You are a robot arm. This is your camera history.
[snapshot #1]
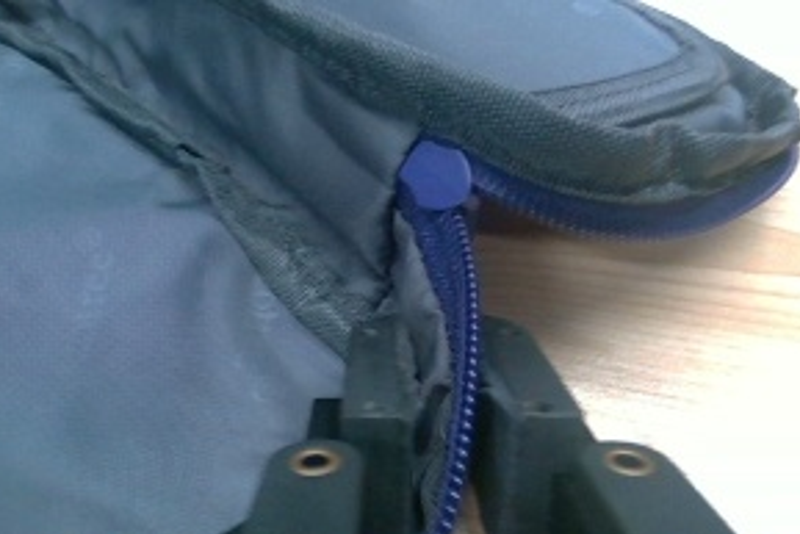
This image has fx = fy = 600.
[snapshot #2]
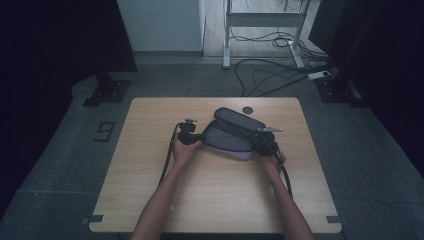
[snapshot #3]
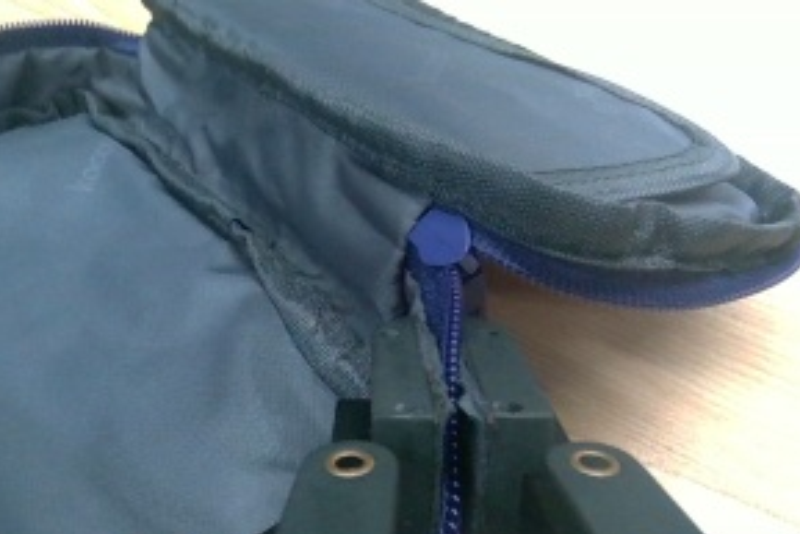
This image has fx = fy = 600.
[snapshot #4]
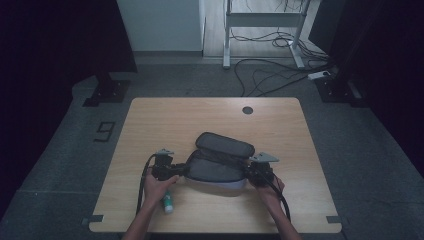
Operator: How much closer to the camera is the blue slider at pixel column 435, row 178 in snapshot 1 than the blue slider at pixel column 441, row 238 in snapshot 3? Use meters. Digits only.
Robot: 0.021
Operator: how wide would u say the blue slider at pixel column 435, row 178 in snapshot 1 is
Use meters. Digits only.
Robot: 0.011
